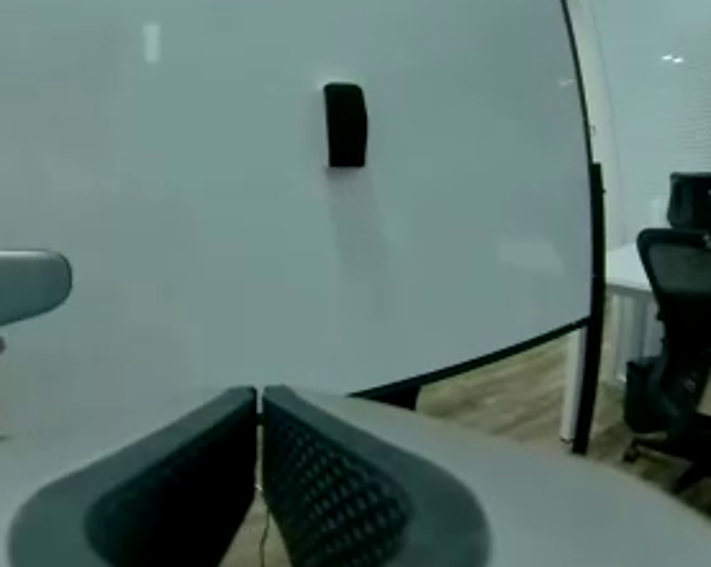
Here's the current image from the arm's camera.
**What depth would a depth sensor at the camera report for pixel (60, 52)? Use inches. Round it. Say it as you would aloud.**
twelve inches

**Is pixel (204, 416) at less than 8 inches from the camera?**
yes

**How far off is pixel (558, 275) from whoever took this picture? Use inches. Round it. Say it as you would aloud.**
twenty-eight inches

**Need to know the nearer one: pixel (219, 414) or pixel (75, 75).**
pixel (219, 414)

**what is distance between pixel (142, 334) and pixel (60, 52)
Use inches. Round it. Say it as you would aloud.**
fourteen inches

**Looking at this photo, what's the depth of pixel (142, 334)? Use inches. Round it. Say it as you would aloud.**
seventeen inches

**How far off is pixel (139, 245) from whoever took this picture? Use inches. Round it. Say it as you would aloud.**
sixteen inches

